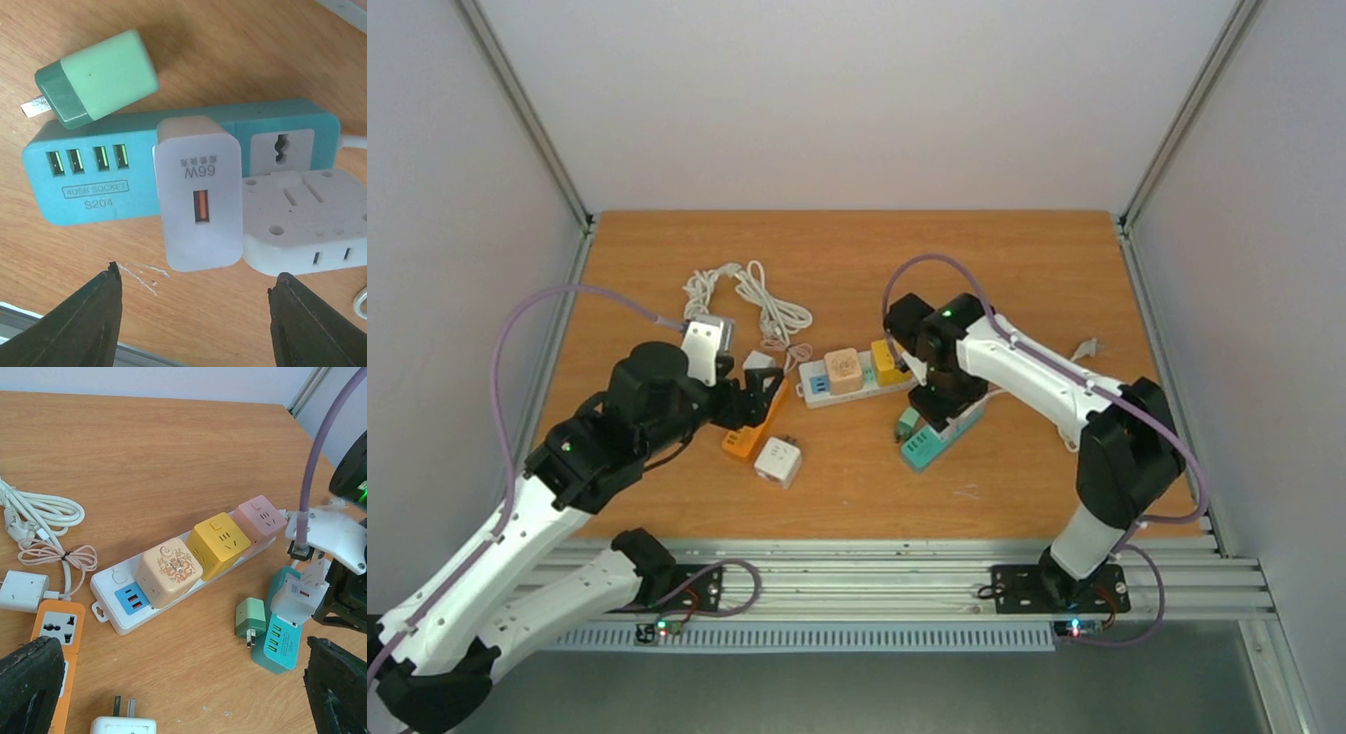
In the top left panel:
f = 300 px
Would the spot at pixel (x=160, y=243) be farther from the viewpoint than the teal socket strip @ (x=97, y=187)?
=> yes
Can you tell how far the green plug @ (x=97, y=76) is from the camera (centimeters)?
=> The distance from the camera to the green plug @ (x=97, y=76) is 11.8 cm.
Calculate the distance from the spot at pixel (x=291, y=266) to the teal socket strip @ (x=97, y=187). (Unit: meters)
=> The spot at pixel (x=291, y=266) and the teal socket strip @ (x=97, y=187) are 0.098 m apart.
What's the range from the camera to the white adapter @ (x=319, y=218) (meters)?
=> Looking through the camera, the white adapter @ (x=319, y=218) is about 0.123 m away.
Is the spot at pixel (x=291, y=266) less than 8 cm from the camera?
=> no
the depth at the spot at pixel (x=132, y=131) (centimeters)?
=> In camera coordinates, the spot at pixel (x=132, y=131) has a depth of 14.3 cm.
